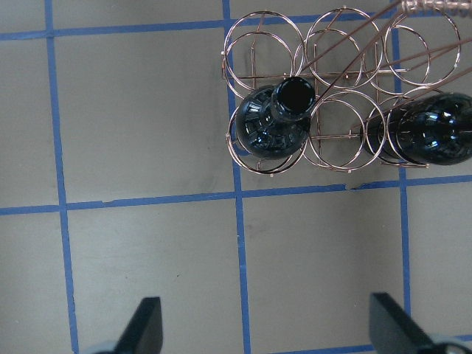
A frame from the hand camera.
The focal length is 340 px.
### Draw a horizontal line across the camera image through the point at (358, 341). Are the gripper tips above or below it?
The gripper tips appear above the point at (358, 341) in the camera image.

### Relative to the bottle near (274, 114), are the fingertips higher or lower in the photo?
In the photo, the fingertips appear lower than the bottle near (274, 114).

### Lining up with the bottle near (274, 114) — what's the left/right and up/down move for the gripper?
You'd go 0.015 m right and 0.096 m up.

